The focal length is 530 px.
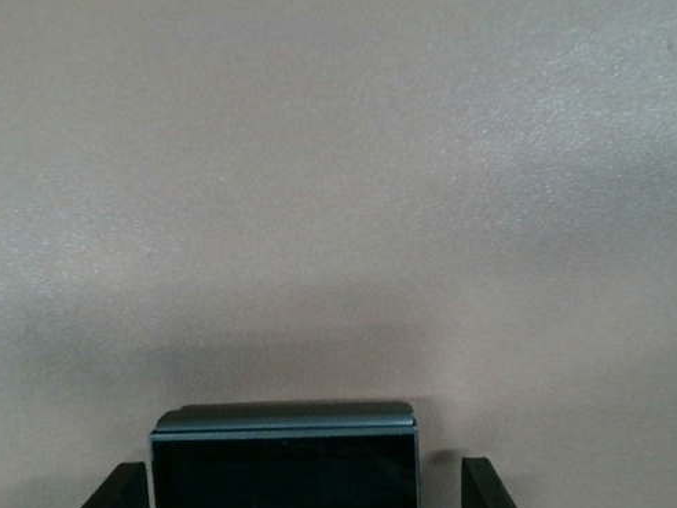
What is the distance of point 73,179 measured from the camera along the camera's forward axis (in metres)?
0.153

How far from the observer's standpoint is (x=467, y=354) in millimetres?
149

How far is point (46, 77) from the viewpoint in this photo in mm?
152

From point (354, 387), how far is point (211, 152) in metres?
0.078

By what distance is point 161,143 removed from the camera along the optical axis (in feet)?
0.496

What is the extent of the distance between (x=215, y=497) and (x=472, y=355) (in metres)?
0.079

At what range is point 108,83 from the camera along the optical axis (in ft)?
0.497

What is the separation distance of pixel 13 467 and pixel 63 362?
0.120 ft

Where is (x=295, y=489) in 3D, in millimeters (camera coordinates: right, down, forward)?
(-11, 61, 135)

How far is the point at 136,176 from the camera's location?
0.152m

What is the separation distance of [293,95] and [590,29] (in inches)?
3.23

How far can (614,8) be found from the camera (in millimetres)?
144

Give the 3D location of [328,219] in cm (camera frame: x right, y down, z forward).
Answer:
(-0.3, -0.9, 14.9)

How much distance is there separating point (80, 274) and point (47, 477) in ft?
0.204

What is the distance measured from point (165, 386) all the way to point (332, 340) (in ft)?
0.166

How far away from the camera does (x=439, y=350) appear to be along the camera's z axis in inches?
5.87

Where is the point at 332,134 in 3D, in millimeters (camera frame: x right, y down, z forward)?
(-2, -33, 149)

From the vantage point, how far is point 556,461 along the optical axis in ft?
0.486
